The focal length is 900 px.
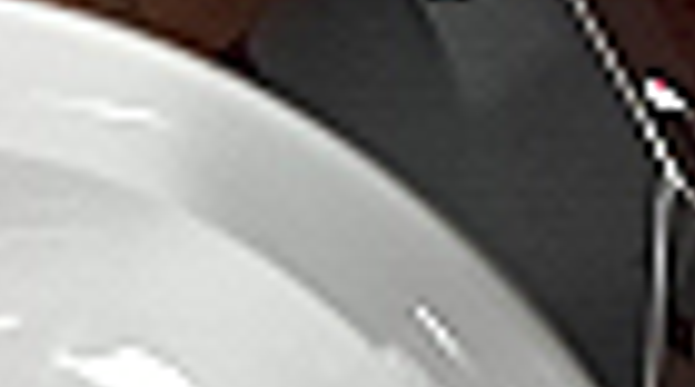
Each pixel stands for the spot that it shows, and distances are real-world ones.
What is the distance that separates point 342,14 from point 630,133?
214 millimetres

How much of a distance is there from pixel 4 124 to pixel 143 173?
0.92 inches

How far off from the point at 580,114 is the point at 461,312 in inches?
17.13

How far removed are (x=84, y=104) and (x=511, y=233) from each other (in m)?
0.454

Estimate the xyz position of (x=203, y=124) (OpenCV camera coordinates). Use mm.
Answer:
(-20, -10, 130)

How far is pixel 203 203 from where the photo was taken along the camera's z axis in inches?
5.20

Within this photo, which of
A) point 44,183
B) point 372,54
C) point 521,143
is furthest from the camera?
point 372,54

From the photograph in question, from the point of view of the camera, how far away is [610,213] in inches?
20.91

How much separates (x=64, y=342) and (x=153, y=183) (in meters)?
0.061

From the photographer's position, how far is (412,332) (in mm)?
129

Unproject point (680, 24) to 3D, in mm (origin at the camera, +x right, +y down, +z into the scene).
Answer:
(291, -148, 766)

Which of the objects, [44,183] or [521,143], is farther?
[521,143]

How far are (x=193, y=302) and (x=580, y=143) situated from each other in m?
0.407

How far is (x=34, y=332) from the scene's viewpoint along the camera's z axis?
0.589 feet

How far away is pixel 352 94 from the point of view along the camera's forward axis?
0.619 meters

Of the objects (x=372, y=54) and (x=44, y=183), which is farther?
(x=372, y=54)

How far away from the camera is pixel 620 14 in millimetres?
577

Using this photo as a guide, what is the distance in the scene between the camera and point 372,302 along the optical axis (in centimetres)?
13.1

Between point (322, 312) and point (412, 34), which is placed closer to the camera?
point (322, 312)

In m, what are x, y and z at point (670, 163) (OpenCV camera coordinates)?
(0.189, -0.018, 0.512)

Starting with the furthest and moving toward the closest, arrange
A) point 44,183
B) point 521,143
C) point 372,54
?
point 372,54, point 521,143, point 44,183

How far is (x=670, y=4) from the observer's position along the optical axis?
768mm

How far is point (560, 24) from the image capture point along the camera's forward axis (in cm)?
54.2
